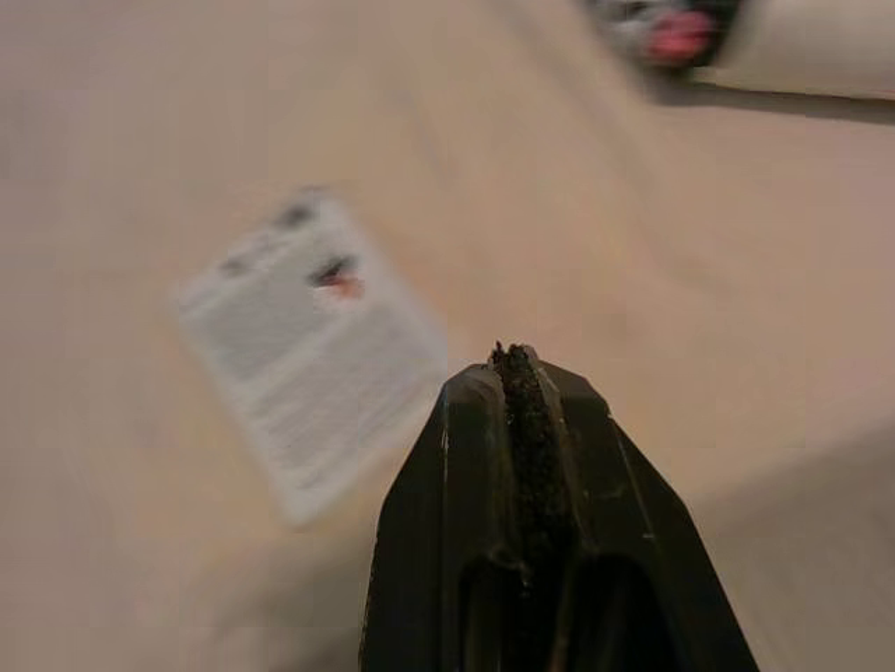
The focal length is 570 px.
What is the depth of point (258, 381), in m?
0.32
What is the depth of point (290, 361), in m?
0.33
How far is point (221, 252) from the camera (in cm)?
36.6
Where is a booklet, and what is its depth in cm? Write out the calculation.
Position in the image: (308, 343)
Edges: (235, 414), (401, 279)
Span in pixels = √((401 - 235)² + (414 - 279)²) = 214 px
Real span ≈ 12.2 cm
Depth = focal length × real span / span in pixels = 570 × 12.2 / 214 = 32.5 cm
